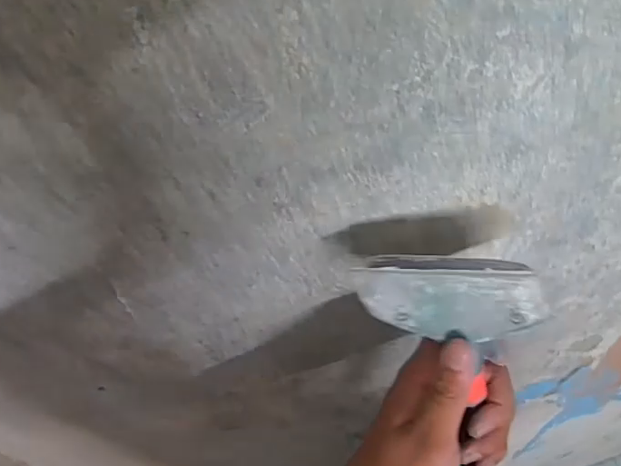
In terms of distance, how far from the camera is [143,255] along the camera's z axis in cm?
31.2

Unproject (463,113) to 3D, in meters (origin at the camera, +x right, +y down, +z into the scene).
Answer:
(0.071, -0.056, 0.251)

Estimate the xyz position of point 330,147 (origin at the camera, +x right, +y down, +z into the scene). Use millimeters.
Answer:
(9, -40, 261)

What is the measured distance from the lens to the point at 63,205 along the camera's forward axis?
268 millimetres

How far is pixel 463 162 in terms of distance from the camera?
28.1cm

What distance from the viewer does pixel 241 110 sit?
237 millimetres

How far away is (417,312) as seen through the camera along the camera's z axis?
0.943 ft

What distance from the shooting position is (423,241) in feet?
1.10

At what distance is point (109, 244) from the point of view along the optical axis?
30.0 centimetres

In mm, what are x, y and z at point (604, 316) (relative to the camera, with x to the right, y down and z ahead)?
(276, 79, 471)

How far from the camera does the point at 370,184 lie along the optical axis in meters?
0.29

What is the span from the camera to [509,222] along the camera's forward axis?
1.073ft
